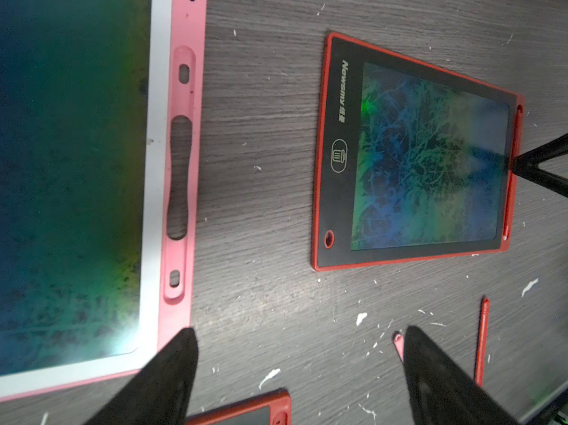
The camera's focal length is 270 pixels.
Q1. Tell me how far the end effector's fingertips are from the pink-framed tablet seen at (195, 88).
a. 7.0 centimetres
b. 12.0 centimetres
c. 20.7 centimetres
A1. b. 12.0 centimetres

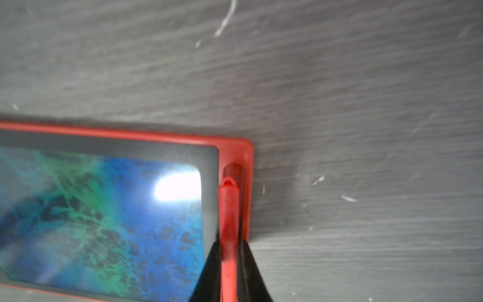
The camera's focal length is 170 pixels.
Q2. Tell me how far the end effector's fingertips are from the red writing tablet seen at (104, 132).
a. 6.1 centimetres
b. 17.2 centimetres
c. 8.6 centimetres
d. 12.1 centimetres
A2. c. 8.6 centimetres

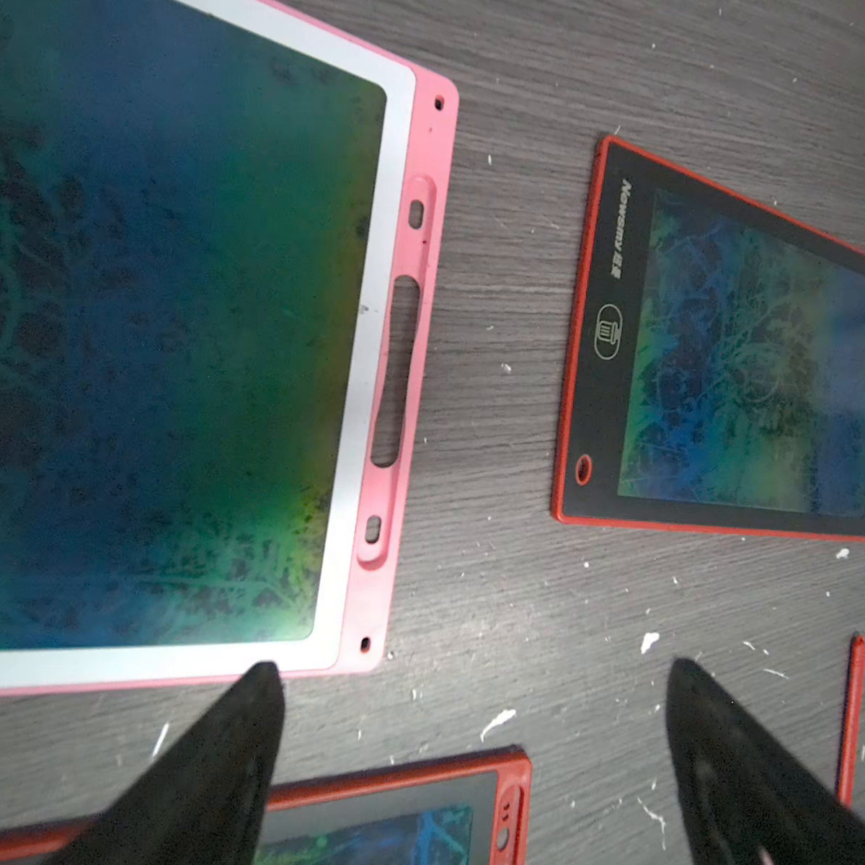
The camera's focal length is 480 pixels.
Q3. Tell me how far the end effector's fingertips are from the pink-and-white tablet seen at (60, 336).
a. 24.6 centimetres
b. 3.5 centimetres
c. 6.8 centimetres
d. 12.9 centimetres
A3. d. 12.9 centimetres

